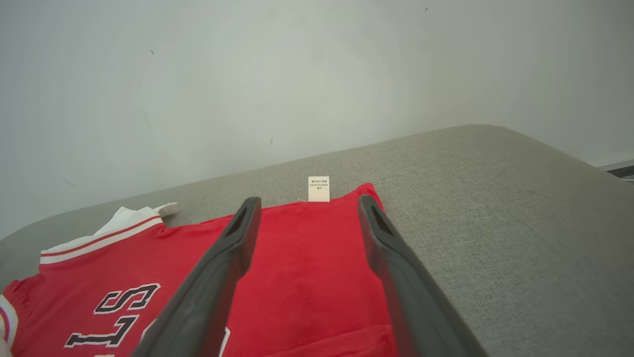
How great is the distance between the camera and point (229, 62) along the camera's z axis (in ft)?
1.656

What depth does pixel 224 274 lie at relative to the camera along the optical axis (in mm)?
72

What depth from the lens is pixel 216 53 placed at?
496mm

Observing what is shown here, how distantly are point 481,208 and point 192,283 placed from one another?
269 millimetres

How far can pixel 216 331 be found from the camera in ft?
0.211

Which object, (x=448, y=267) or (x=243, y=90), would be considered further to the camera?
(x=243, y=90)

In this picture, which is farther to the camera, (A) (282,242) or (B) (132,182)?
(B) (132,182)

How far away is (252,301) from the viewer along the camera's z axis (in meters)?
0.197

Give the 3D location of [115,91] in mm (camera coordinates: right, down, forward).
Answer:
(-441, -189, 521)

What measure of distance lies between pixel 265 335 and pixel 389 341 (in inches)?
3.40

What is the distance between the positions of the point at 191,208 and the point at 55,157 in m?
0.537

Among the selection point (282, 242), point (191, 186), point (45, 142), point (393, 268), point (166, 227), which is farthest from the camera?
point (45, 142)

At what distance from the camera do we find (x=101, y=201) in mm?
640

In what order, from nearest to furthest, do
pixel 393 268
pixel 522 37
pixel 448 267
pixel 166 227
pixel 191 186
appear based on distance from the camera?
pixel 393 268 → pixel 448 267 → pixel 166 227 → pixel 191 186 → pixel 522 37

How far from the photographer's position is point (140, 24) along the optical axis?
0.467 metres

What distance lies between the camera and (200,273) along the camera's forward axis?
69 mm

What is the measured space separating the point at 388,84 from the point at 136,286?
0.548 metres

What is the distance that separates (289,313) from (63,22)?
27.71 inches

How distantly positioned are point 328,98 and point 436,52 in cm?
24.7

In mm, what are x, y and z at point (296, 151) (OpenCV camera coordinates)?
(-47, -63, 599)

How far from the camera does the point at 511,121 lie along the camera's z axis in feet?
1.869

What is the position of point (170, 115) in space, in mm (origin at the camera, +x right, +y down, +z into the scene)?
(-332, -140, 549)
